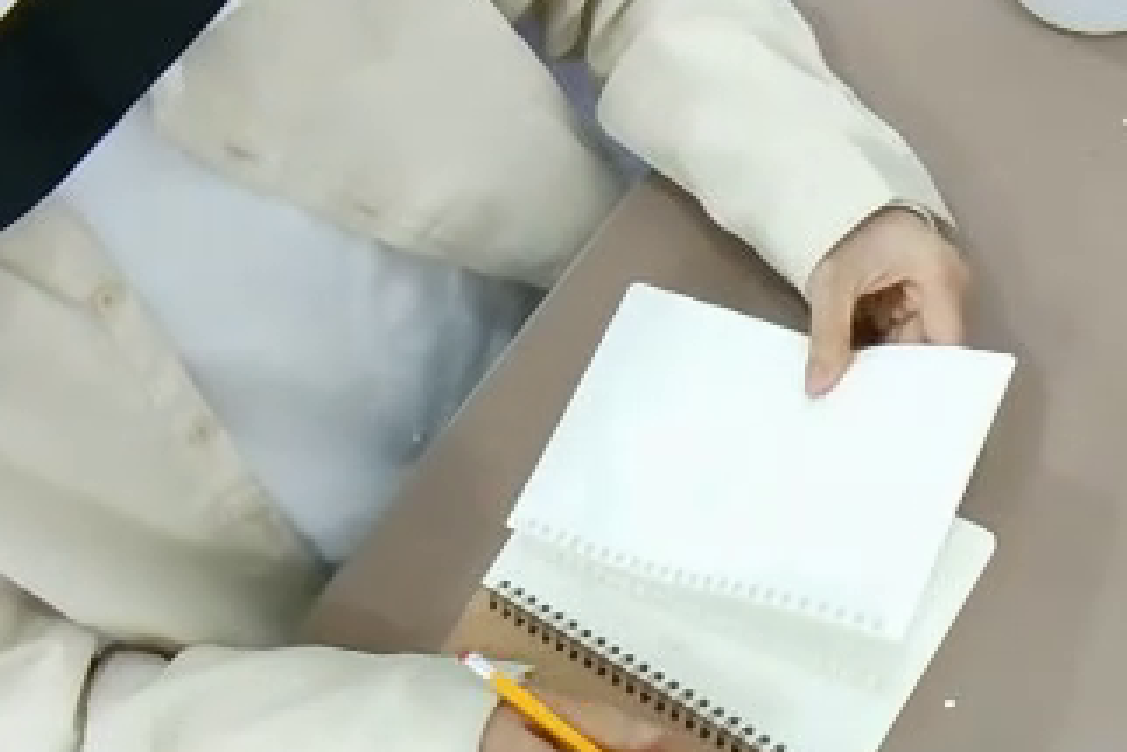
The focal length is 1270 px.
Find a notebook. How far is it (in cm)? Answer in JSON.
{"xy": [698, 477], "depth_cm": 58.3}
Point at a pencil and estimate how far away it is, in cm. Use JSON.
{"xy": [519, 697], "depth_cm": 54.5}
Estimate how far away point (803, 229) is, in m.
0.58
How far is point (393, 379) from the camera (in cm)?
65.0
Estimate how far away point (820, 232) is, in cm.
57.3
